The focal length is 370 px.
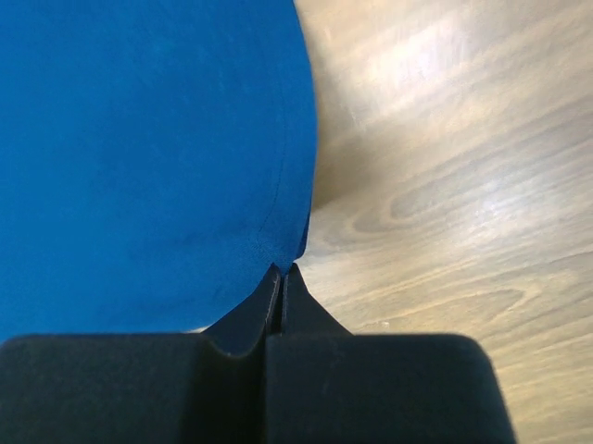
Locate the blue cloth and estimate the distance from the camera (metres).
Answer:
[139,139], 0.230 metres

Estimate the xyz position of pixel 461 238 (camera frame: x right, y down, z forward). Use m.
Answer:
(0.095, 0.008, 0.211)

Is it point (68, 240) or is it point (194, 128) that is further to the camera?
point (68, 240)

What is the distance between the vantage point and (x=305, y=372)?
0.03 meters

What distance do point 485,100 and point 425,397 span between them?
0.651 feet

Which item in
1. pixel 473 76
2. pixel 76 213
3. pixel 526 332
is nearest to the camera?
pixel 473 76

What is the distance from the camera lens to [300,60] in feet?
0.66

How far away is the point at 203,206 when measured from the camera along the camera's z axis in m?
0.23

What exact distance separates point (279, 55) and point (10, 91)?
0.604ft

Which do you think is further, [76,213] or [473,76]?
[76,213]

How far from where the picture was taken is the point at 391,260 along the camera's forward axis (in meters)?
0.22

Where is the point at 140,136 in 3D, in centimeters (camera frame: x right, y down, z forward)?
(-10.1, -5.6, 23.0)

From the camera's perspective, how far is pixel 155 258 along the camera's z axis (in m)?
0.25

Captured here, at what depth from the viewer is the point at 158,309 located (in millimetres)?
263

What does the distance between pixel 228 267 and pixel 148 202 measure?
6.9cm

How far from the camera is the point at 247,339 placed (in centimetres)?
7.6

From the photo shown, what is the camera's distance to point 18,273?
28.0 centimetres

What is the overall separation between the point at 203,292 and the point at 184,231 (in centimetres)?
4.4
